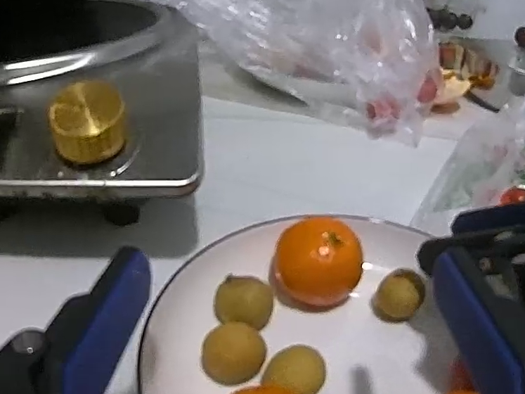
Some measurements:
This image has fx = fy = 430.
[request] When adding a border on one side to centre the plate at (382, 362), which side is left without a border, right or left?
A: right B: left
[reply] B
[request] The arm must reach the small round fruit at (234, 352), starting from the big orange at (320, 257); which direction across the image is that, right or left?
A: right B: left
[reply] B
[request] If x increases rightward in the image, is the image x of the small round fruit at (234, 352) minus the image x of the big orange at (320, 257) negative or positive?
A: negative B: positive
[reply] A
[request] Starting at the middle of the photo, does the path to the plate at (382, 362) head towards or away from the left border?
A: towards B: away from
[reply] B
